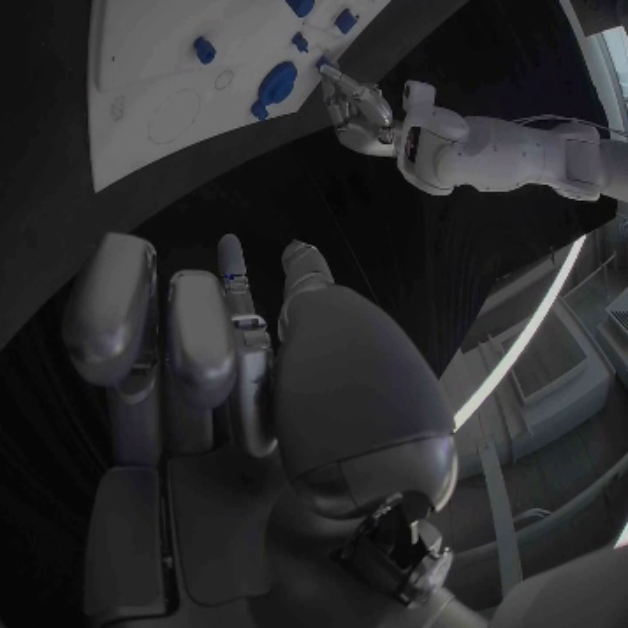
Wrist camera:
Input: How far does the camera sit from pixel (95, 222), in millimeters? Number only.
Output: 198
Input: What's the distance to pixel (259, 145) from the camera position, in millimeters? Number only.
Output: 423
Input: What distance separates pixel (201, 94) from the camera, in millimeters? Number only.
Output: 179
